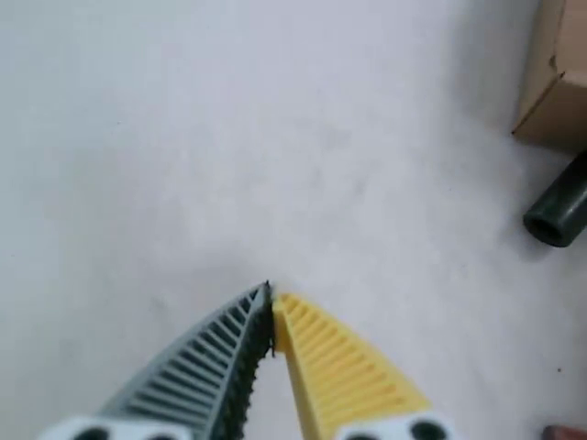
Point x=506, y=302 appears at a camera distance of 0.159 meters.
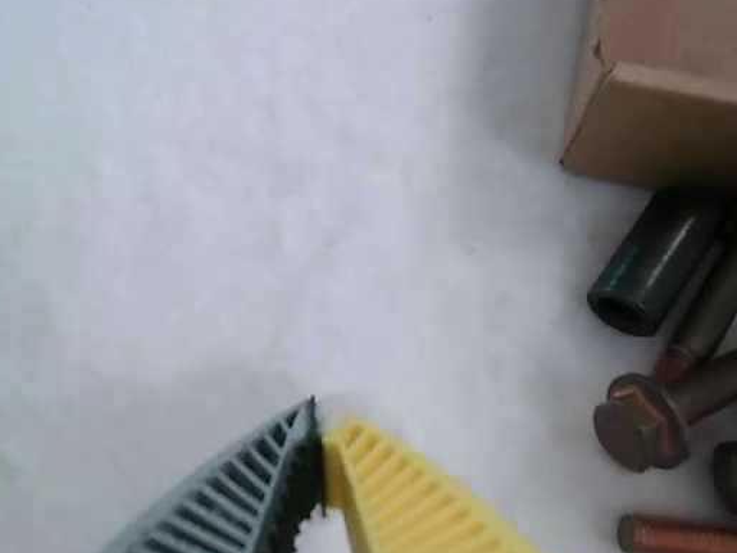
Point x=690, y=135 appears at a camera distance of 0.155 meters.
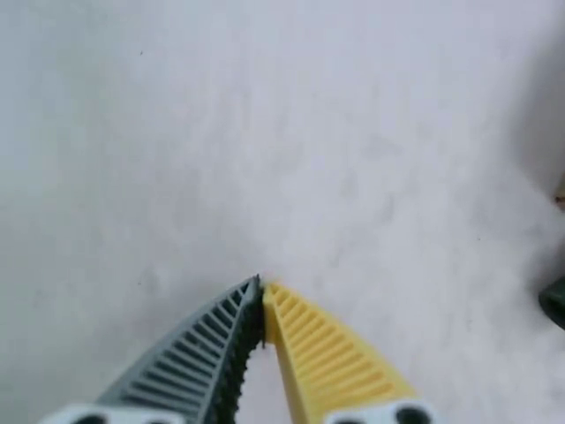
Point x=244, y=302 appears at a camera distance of 0.118 meters.
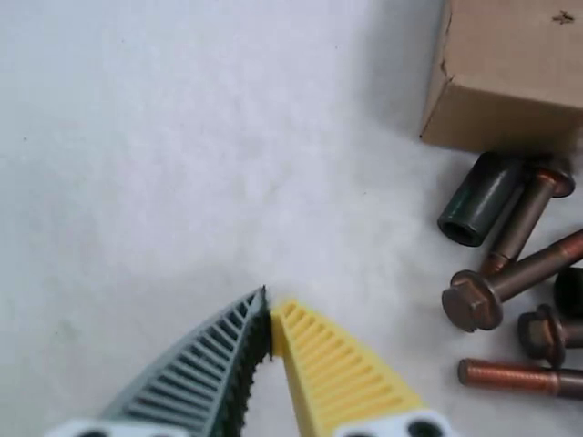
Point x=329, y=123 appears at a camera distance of 0.192 meters.
